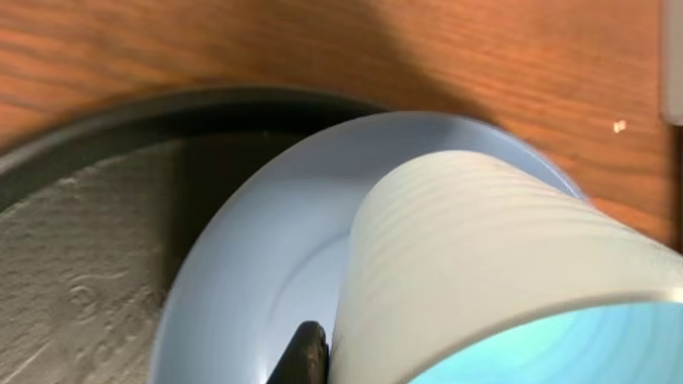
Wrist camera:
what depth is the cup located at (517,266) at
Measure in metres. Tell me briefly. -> The range from the camera to the cup located at (517,266) is 0.065 metres.
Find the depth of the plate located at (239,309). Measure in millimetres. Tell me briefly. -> The plate located at (239,309) has a depth from the camera of 189 millimetres.
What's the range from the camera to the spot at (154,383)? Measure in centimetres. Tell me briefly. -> The camera is separated from the spot at (154,383) by 14.1 centimetres.
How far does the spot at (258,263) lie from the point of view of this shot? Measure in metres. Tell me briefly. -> Along the camera's viewing axis, the spot at (258,263) is 0.189 metres out.
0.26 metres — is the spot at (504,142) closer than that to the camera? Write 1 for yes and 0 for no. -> 1
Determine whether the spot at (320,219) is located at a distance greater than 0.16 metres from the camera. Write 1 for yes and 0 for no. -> 1
